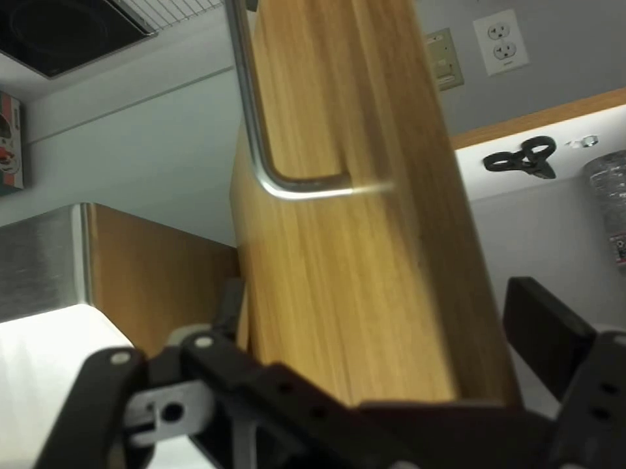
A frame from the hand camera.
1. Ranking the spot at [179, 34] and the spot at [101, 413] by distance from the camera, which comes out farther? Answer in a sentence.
Between the spot at [101, 413] and the spot at [179, 34], the one that lies farther from the camera is the spot at [179, 34].
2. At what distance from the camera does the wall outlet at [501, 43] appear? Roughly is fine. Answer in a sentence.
The wall outlet at [501, 43] appears at a camera distance of 890 mm.
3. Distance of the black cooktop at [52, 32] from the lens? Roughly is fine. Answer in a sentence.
From where the picture was taken, the black cooktop at [52, 32] is about 869 mm away.
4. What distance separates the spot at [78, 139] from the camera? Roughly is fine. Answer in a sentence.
The depth of the spot at [78, 139] is 1011 mm.
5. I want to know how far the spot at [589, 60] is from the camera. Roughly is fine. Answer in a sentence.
By my estimate, the spot at [589, 60] is 854 mm from the camera.
